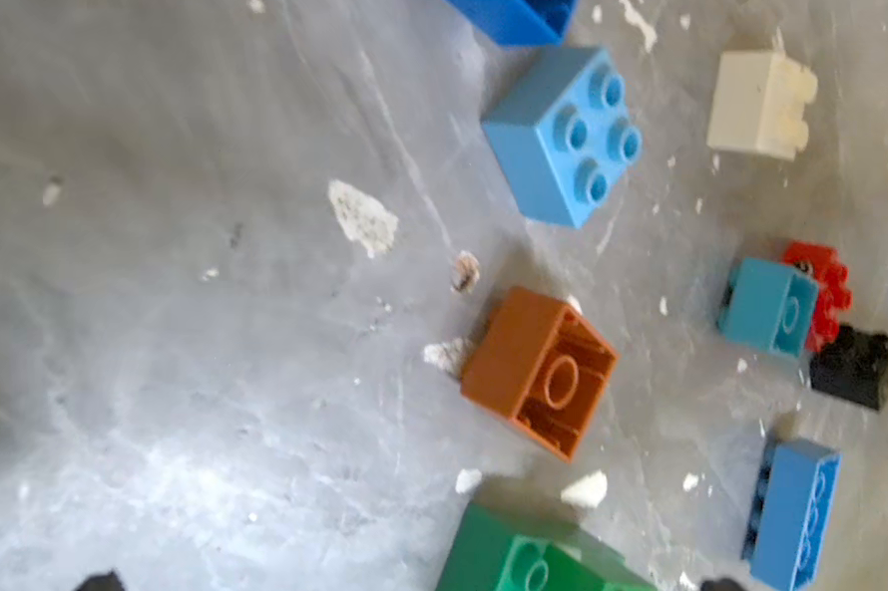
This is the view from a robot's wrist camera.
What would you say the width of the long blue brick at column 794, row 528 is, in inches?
1.4 in
